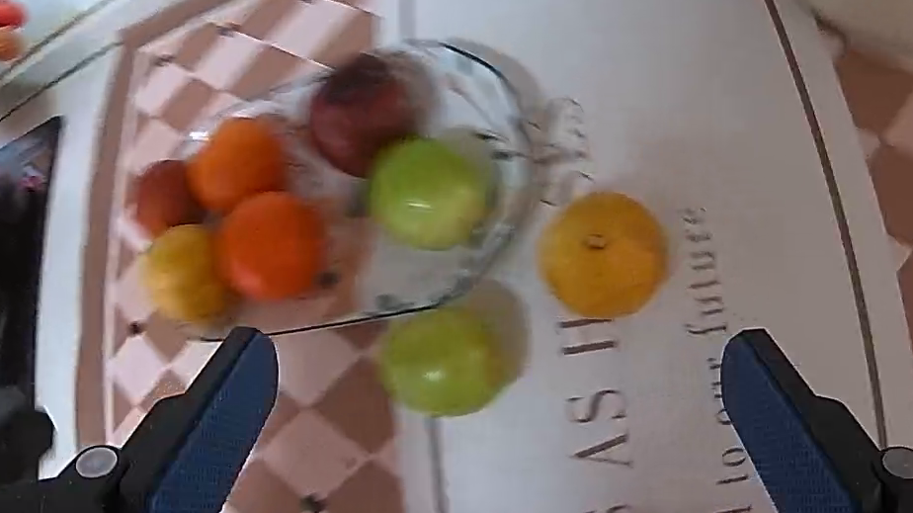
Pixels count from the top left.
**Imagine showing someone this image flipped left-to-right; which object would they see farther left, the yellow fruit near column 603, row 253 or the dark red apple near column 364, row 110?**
the yellow fruit

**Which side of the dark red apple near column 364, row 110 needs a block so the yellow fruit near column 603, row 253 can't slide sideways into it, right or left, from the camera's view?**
right

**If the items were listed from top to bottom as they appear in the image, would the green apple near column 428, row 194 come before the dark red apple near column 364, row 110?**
no

